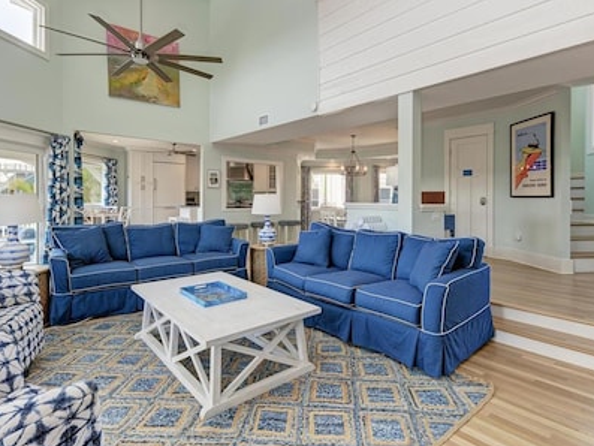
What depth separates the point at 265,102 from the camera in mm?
5253

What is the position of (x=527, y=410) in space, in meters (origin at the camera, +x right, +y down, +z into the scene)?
(1.35, 1.08, 2.16)

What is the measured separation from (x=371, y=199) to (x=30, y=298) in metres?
7.88

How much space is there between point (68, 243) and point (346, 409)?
3.37 meters

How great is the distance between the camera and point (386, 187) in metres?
9.52

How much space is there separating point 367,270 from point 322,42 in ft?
9.52

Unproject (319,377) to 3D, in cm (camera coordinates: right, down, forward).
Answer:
(16, 106, 257)

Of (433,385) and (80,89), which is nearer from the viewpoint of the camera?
(433,385)

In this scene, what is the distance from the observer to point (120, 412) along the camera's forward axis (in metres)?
2.19

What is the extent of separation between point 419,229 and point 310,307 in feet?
5.96

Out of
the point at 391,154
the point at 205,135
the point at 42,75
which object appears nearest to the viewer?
the point at 42,75

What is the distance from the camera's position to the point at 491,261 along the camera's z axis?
529 cm

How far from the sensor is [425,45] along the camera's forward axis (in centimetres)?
333

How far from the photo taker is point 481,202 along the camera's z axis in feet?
18.5

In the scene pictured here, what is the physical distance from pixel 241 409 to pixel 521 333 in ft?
7.45

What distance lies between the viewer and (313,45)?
4.52 m

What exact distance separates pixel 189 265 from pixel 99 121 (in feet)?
9.42

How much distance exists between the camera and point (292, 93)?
485cm

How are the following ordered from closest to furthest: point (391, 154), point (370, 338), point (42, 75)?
1. point (370, 338)
2. point (42, 75)
3. point (391, 154)

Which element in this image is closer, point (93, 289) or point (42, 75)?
point (93, 289)

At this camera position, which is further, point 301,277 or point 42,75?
point 42,75

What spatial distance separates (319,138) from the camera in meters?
7.09

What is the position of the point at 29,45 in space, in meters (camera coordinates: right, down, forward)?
(-3.35, -2.24, 4.39)
